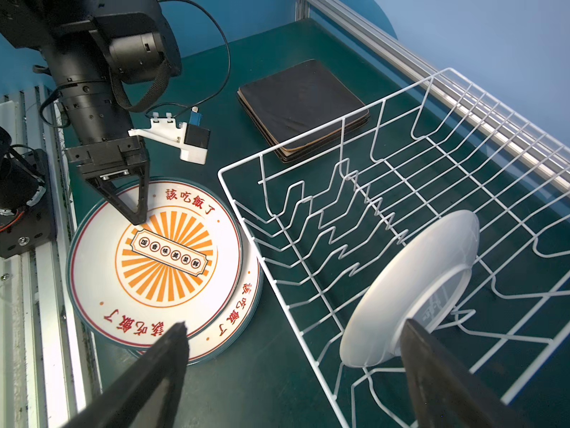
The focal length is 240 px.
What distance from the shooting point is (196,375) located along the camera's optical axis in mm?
312

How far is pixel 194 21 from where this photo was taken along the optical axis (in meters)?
0.602

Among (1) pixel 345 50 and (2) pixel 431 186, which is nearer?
(2) pixel 431 186

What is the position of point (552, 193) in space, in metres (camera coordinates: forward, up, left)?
(0.369, 0.030, -0.419)

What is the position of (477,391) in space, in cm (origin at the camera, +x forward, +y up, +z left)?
(6.4, -4.3, -5.0)

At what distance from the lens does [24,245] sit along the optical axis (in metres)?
0.375

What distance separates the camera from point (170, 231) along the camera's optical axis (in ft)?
1.106

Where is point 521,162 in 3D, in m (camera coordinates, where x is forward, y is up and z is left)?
(0.381, 0.078, -0.384)

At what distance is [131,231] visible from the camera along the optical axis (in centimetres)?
33.0

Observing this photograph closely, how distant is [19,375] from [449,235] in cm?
51.5

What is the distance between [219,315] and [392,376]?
23.1 centimetres

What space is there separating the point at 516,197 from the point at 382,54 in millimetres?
377

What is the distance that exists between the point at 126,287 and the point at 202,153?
190 mm

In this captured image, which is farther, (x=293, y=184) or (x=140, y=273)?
(x=293, y=184)

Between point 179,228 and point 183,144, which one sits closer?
point 183,144

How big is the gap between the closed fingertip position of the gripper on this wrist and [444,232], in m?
0.177

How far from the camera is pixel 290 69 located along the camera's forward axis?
0.540 m

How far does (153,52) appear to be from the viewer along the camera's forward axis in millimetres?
238

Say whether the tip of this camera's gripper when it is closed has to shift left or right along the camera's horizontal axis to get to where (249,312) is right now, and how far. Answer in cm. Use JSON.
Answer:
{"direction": "left", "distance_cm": 4.7}

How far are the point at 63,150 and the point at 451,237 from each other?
2.191 feet

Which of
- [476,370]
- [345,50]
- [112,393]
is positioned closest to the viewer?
[112,393]

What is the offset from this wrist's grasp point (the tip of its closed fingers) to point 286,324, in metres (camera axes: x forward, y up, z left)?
(0.238, -0.094, -0.001)

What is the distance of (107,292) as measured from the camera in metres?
0.310

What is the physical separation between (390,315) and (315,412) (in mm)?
174

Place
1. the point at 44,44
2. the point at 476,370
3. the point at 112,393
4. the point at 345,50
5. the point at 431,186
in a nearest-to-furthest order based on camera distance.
1. the point at 112,393
2. the point at 44,44
3. the point at 476,370
4. the point at 431,186
5. the point at 345,50

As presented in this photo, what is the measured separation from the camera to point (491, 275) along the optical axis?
35.0 centimetres

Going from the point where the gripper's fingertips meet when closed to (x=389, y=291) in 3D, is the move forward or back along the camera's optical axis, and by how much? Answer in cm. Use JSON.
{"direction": "forward", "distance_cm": 10.4}
